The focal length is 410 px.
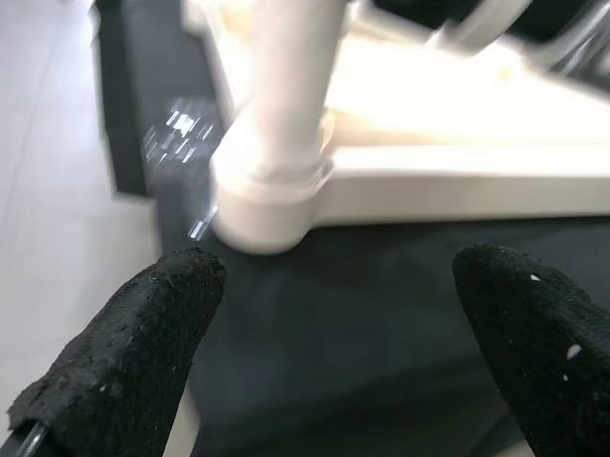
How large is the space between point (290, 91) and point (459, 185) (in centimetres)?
12.9

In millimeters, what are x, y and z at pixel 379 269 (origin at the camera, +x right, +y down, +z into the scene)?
(45, 25, 246)

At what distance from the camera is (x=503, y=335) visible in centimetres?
8.1

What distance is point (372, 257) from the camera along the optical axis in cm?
25.2

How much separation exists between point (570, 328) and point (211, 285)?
0.07m

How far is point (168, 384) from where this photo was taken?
2.79 inches

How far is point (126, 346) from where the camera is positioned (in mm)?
61

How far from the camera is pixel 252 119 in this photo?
198 mm

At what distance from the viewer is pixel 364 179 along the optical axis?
0.23 meters

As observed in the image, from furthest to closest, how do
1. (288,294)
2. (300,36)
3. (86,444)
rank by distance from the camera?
(288,294) > (300,36) > (86,444)

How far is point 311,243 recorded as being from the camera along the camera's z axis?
250 millimetres

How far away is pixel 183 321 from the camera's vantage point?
3.10 inches

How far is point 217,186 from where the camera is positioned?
221 millimetres

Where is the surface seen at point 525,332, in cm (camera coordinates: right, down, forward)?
(4.0, 1.9, 7.4)

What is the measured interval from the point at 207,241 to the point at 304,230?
58 mm

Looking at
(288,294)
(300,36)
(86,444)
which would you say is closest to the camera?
(86,444)

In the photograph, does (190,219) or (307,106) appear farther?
(190,219)

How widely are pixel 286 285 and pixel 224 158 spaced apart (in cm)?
7.6

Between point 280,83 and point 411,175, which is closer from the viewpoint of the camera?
point 280,83

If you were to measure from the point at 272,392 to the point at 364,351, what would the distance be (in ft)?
0.17

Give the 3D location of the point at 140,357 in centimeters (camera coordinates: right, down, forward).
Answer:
(-2.5, 2.0, 6.3)
